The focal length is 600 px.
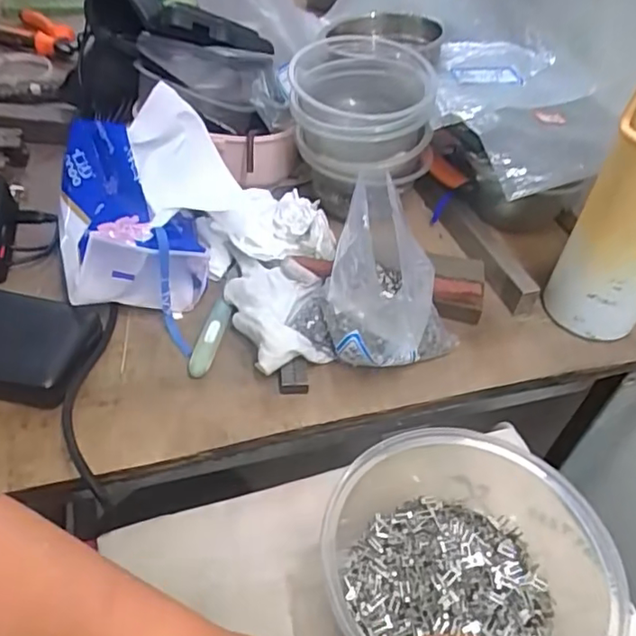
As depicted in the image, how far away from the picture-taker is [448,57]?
560 millimetres

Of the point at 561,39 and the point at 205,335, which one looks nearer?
the point at 205,335

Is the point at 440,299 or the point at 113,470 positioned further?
the point at 440,299

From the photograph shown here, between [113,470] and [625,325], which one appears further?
[625,325]

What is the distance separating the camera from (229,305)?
0.44m

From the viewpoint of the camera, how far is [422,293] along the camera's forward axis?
1.330 feet

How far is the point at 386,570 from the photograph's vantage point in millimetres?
315

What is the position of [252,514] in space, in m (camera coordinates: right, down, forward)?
(-0.041, 0.124, 0.378)

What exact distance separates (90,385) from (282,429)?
0.13m

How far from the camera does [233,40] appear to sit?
49.8 cm

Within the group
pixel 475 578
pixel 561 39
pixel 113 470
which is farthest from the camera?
pixel 561 39

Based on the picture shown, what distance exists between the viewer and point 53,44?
692 mm

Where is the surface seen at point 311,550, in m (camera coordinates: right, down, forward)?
(-0.004, 0.138, 0.354)

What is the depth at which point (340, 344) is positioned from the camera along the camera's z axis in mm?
403

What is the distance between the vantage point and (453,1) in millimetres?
556

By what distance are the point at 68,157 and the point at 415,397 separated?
0.31m

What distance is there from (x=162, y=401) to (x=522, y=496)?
248mm

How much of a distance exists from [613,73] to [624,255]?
0.562 ft

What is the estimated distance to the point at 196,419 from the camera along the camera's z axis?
14.88 inches

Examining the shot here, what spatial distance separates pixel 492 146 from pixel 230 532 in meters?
0.33

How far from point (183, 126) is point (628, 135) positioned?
306 millimetres

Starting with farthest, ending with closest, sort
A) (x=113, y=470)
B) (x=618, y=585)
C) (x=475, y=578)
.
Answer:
(x=113, y=470)
(x=475, y=578)
(x=618, y=585)

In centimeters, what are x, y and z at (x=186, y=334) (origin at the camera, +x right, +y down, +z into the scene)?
(-9.6, 1.2, 43.4)
